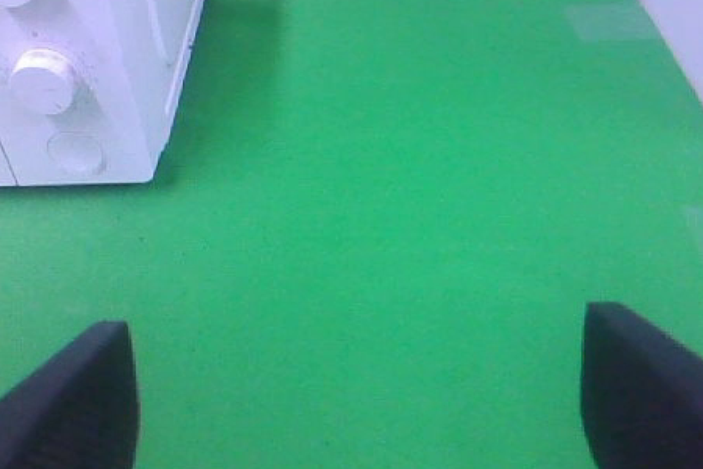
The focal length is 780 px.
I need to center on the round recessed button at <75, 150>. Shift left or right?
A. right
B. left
B
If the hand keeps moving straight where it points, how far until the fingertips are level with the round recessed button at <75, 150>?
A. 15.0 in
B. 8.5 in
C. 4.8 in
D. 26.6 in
A
